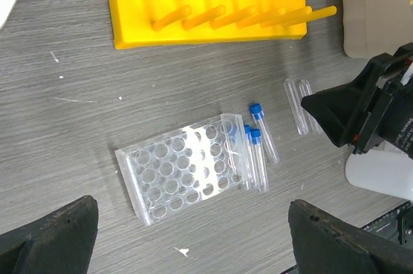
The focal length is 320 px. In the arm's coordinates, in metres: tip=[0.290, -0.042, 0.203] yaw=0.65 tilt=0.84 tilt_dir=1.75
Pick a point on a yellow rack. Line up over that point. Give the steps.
Yellow rack: pixel (209, 14)
Where the gripper would land: (107, 157)
Gap right in the image ~ 0.091 m
Gap up in the image ~ 0.137 m
Image right, in the arm's axes = (cos(yaw), sin(yaw)) = (cos(0.65), sin(0.65)) = (0.796, 0.605)
Image up, in the arm's axes = (-sin(yaw), cos(yaw)) = (-0.605, 0.796)
Move = gap right * image right + gap up * image up = 0.091 * (0.796, 0.605) + 0.137 * (-0.605, 0.796) = (-0.010, 0.164) m
Target = tip + move = (0.290, -0.042) + (-0.010, 0.164) = (0.280, 0.122) m
Length of the move = sqrt((-0.010)**2 + 0.164**2) = 0.164 m
Already lined up (within 0.02 m)? 0.164 >= 0.02, so no
